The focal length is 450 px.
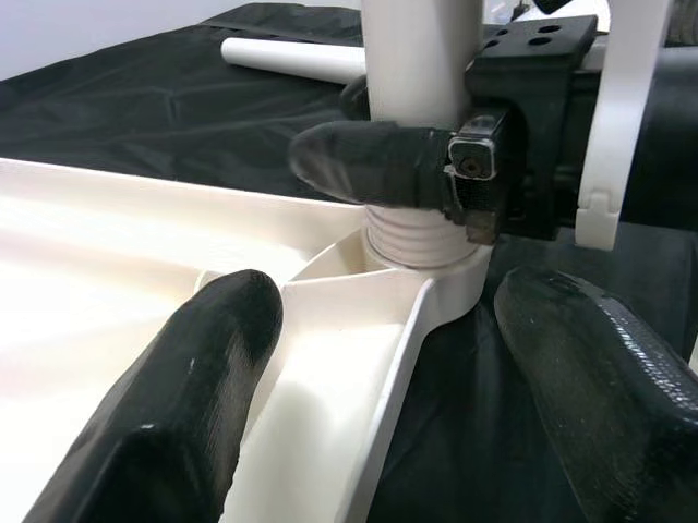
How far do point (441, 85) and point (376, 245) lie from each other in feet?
0.21

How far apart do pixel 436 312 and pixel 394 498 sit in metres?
0.07

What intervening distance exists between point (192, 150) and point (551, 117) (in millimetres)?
280

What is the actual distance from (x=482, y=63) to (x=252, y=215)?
5.08 inches

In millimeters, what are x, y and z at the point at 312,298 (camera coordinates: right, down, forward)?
(-15, 15, 168)

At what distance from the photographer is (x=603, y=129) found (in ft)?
0.33

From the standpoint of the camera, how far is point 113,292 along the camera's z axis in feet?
0.69

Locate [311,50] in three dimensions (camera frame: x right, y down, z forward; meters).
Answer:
(-0.032, -0.166, 0.355)

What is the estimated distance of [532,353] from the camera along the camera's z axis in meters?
0.08

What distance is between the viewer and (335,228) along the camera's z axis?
201mm

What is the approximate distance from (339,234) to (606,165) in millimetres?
118

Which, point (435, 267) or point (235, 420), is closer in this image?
point (235, 420)

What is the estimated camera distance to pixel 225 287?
0.285 feet

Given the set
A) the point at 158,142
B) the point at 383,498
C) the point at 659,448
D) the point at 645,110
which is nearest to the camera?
the point at 659,448

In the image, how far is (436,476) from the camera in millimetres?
146

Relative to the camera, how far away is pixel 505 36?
0.12 meters

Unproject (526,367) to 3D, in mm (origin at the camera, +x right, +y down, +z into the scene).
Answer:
(36, 23, 90)

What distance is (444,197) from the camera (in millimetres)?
126

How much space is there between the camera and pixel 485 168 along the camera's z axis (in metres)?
0.11

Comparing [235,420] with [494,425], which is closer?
[235,420]

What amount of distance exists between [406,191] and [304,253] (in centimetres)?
9.1

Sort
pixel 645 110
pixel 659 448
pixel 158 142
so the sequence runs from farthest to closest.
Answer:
pixel 158 142
pixel 645 110
pixel 659 448
